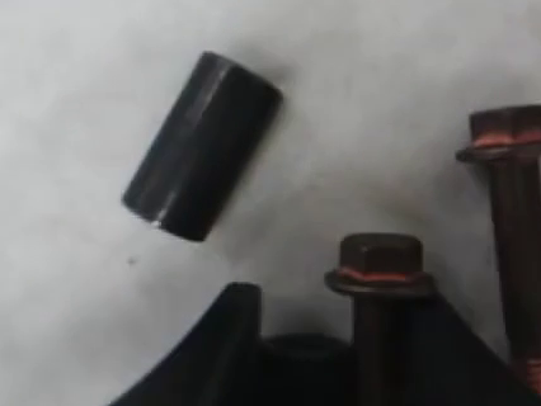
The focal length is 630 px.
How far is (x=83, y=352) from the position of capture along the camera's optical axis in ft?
0.447

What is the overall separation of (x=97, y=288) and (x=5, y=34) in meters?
0.056

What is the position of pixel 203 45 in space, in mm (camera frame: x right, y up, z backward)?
(-14, 33, -131)

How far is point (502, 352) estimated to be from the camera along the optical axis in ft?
0.418

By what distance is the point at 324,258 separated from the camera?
130 millimetres

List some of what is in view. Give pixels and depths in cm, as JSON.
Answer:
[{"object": "bolt", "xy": [376, 265], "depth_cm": 11.1}]

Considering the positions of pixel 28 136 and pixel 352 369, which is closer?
pixel 352 369

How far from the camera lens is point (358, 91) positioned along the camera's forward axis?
12.8 cm

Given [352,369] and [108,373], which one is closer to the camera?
[352,369]

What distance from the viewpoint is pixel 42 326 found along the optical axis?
137 millimetres

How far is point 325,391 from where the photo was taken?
0.111m

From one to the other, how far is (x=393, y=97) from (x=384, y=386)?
2.23 inches

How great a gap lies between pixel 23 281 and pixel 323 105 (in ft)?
0.236

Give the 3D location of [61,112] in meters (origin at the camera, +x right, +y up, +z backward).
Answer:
(-0.043, 0.019, -0.135)

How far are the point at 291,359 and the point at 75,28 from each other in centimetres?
8.1

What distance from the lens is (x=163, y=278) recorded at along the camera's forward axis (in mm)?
134

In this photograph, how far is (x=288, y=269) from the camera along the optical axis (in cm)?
13.1
